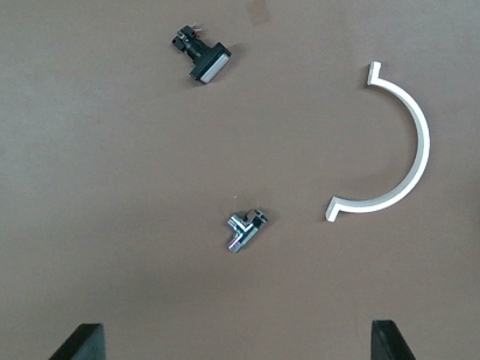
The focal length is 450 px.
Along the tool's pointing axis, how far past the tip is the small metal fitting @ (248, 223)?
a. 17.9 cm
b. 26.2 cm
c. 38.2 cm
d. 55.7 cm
c

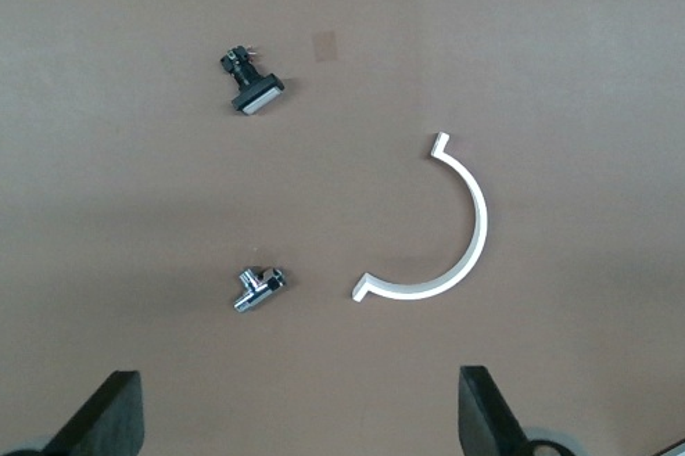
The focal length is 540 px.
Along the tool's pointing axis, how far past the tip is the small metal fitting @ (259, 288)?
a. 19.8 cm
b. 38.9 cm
b

